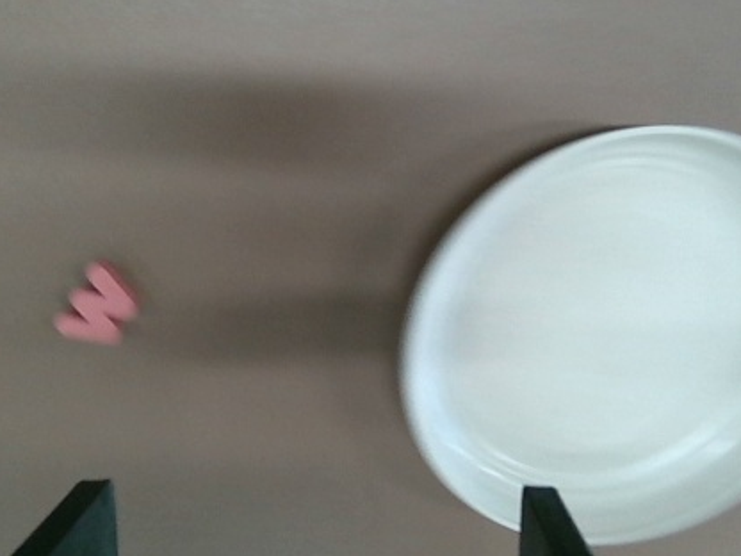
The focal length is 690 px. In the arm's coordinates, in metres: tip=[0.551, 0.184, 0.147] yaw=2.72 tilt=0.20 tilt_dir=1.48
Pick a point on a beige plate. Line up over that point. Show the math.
Beige plate: at (633, 325)
Spot straight below the gripper: (319, 287)
Error right in the picture ≈ 0.143 m
Error up in the picture ≈ -0.023 m
Picture right, in the arm's axes = (cos(yaw), sin(yaw)) = (cos(2.72), sin(2.72)) = (-0.912, 0.409)
Picture up, in the arm's axes = (-sin(yaw), cos(yaw)) = (-0.409, -0.912)
Move = error right * picture right + error up * picture up = 0.143 * (-0.912, 0.409) + (-0.023) * (-0.409, -0.912) = (-0.121, 0.079) m
Goal = tip + move = (0.551, 0.184) + (-0.121, 0.079) = (0.430, 0.263) m
Length of the move = sqrt((-0.121)^2 + 0.079^2) = 0.145 m
Lined up before moving (within 0.02 m)? 0.145 >= 0.02, so no
